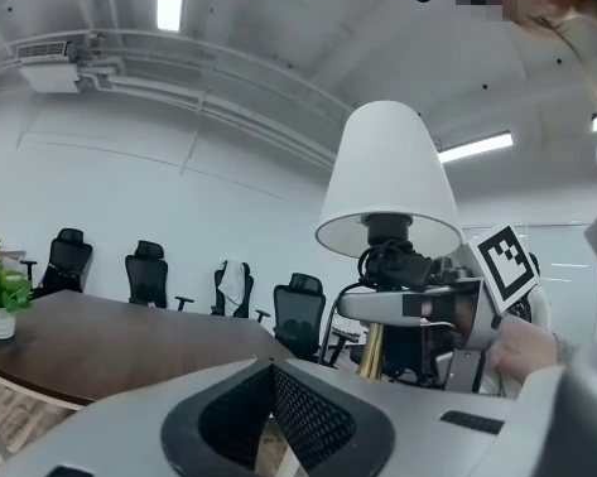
Note to self: check how much farther pixel [264, 221] is from the camera than pixel [348, 193]. Give it in metres. Answer: 2.39
Distance of pixel [210, 276] from the lens (metres)? Answer: 2.11
From this vantage point, how far off is pixel [200, 188] (metres)? Answer: 2.18
Can you tell me which is farther away, pixel [174, 274] or pixel [275, 197]? Answer: pixel [275, 197]
So how far away from us is pixel [282, 143] in this picture (metres)? Answer: 2.42
